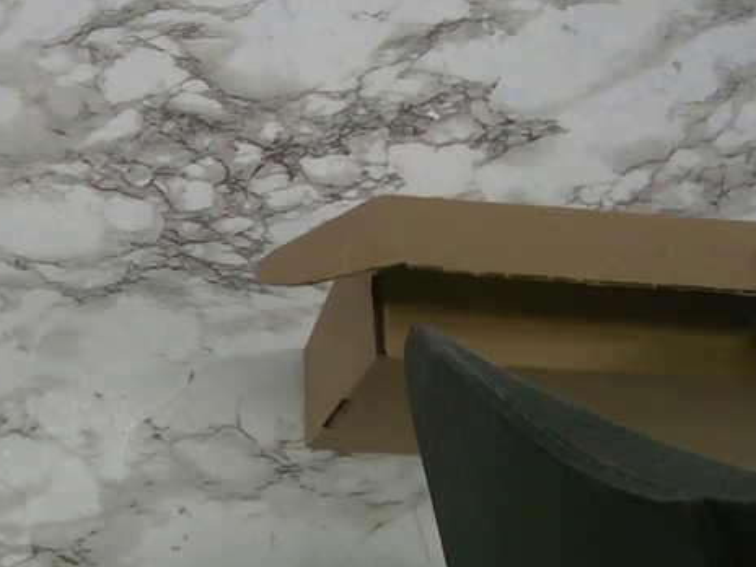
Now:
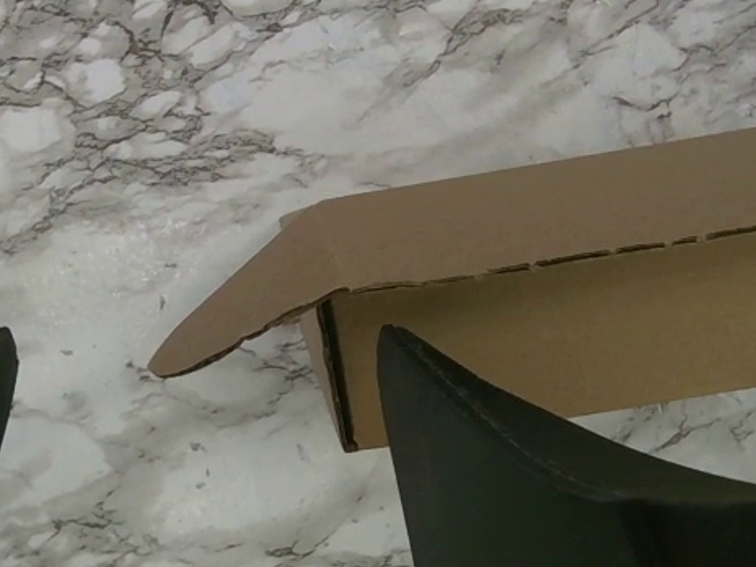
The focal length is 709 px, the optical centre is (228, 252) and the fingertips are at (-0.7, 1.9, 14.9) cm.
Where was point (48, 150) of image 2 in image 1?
[138, 233]
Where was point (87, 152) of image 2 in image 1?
[168, 243]
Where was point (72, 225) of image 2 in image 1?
[137, 294]
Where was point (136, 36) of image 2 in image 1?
[231, 173]
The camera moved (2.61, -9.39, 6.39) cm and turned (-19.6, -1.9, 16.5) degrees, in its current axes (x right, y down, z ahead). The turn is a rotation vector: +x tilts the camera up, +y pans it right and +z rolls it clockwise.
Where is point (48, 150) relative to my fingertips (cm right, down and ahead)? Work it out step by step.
Same point in image 1: (138, 233)
Lens distortion: small
Without the rotation = (138, 233) rotated by (19.6, 1.9, -16.5) degrees = (119, 8)
Disparity in y = 8 - 150 = -142 px
Pixels from centre = 8 - 252 = -244 px
Depth = (focal length × move down - pixels from centre × move ahead) / disparity = (709 × (-9.39) - (-244) × 6.39) / (-142) = (-6657.51 - (-1559.16)) / (-142) = -5098.35 / (-142) = 35.9 cm
Right of the camera = (x - centre x) × depth / focal length = (48 - 228) × 35.9 / 709 = -9.1 cm
Down from the camera = (y - centre y) × depth / focal length = (150 - 252) × 35.9 / 709 = -5.2 cm
Offset = (right, down, depth) - fingertips = (-9.1, -5.2, 35.9) - (-0.7, 1.9, 14.9) = (-8.4, -7.1, 21.0) cm
Between the fingers? no
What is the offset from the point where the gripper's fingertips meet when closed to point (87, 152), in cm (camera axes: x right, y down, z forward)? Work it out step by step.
Same point in image 1: (168, 243)
Lens distortion: small
Without the rotation = (168, 243) rotated by (19.6, 1.9, -16.5) degrees = (152, 9)
Disparity in y = 9 - 152 = -143 px
Pixels from centre = 9 - 252 = -243 px
Depth = (focal length × move down - pixels from centre × move ahead) / disparity = (709 × (-9.39) - (-243) × 6.39) / (-143) = (-6657.51 - (-1552.77)) / (-143) = -5104.74 / (-143) = 35.7 cm
Right of the camera = (x - centre x) × depth / focal length = (87 - 228) × 35.7 / 709 = -7.1 cm
Down from the camera = (y - centre y) × depth / focal length = (152 - 252) × 35.7 / 709 = -5.0 cm
Offset = (right, down, depth) - fingertips = (-7.1, -5.0, 35.7) - (-0.7, 1.9, 14.9) = (-6.4, -6.9, 20.8) cm
Between the fingers? no
